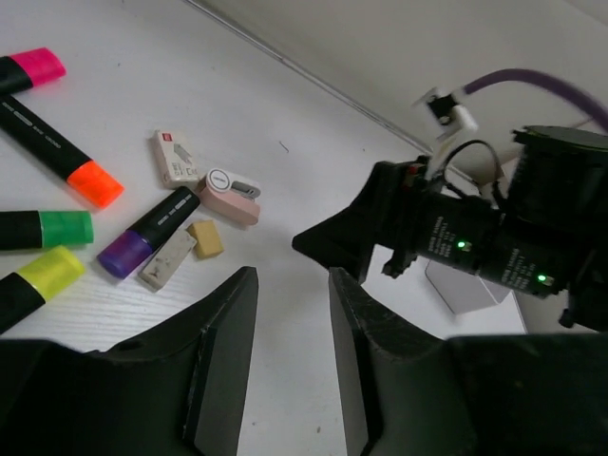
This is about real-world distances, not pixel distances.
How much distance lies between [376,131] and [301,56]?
18.4 cm

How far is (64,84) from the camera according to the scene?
1.040 feet

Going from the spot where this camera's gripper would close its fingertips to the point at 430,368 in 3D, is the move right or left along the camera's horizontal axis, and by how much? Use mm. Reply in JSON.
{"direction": "right", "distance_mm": 19}

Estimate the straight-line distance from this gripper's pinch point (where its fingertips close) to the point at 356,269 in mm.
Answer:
151

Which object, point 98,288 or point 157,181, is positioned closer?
point 98,288

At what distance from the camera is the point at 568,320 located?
244mm

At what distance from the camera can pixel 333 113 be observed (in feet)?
1.946

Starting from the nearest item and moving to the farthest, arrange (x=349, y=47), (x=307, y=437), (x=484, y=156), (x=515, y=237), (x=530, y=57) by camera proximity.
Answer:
1. (x=515, y=237)
2. (x=307, y=437)
3. (x=349, y=47)
4. (x=530, y=57)
5. (x=484, y=156)

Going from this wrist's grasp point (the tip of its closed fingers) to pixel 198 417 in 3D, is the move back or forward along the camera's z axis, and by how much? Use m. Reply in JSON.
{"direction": "back", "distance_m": 0.077}

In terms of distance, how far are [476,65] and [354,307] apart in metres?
0.664

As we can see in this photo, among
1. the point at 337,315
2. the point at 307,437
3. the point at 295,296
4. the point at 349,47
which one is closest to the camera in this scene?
the point at 337,315

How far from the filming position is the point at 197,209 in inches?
13.91

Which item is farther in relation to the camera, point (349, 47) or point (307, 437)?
point (349, 47)

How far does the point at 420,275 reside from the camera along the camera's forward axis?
0.565 metres

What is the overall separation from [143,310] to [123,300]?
0.016m

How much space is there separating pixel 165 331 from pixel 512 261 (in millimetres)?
247

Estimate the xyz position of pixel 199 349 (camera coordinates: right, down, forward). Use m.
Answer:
(-0.021, 0.023, 0.074)

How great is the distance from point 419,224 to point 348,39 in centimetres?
39.8

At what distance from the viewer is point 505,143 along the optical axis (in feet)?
2.707

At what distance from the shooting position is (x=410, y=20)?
539mm

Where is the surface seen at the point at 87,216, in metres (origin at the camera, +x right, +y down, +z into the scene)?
(-0.160, -0.013, 0.271)

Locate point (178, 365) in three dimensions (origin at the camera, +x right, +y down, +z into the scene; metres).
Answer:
(-0.021, 0.022, 0.061)

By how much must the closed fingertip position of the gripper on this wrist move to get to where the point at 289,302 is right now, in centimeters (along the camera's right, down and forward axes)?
(-1.2, 5.5, 23.1)

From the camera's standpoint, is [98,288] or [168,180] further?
[168,180]

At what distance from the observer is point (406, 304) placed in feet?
1.682

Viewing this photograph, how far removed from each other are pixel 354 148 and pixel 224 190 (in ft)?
0.982

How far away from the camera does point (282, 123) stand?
0.496m
